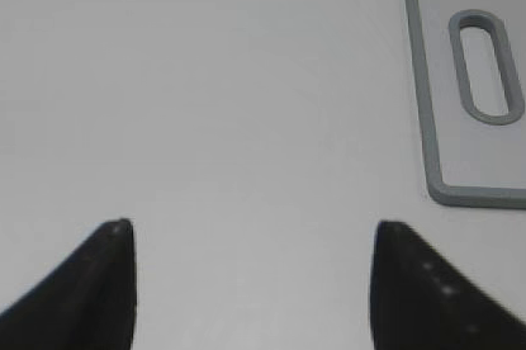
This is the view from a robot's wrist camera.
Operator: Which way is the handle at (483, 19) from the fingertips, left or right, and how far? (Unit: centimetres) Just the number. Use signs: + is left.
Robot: -18.0
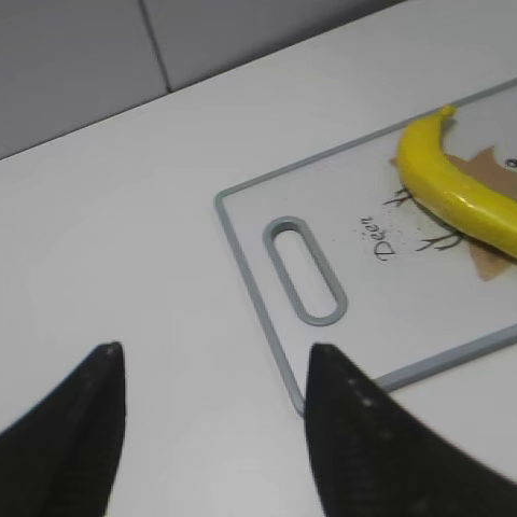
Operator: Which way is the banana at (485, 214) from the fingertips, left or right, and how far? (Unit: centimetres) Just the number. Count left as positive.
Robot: -19.5
